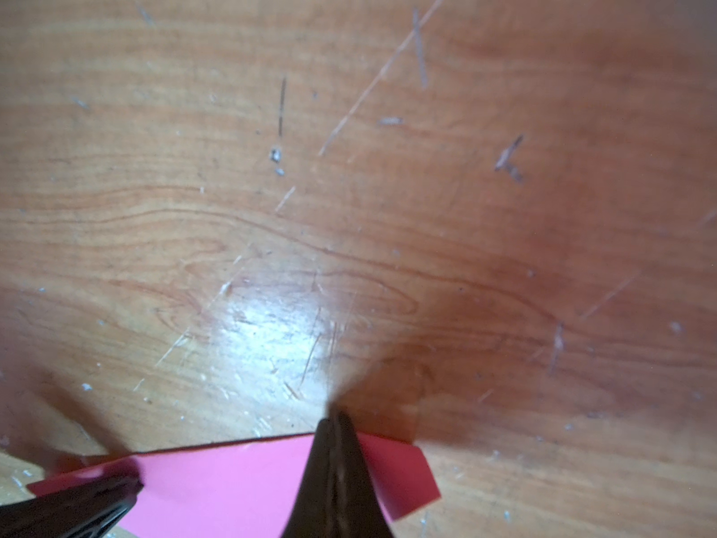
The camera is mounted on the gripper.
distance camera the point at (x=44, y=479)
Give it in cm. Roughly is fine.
about 14 cm
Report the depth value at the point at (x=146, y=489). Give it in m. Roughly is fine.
about 0.13 m
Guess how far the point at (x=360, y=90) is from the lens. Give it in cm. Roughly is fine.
about 7 cm
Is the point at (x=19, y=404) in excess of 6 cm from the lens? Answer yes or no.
yes
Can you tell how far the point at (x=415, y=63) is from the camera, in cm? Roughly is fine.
about 6 cm
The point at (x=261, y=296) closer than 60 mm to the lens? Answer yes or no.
no
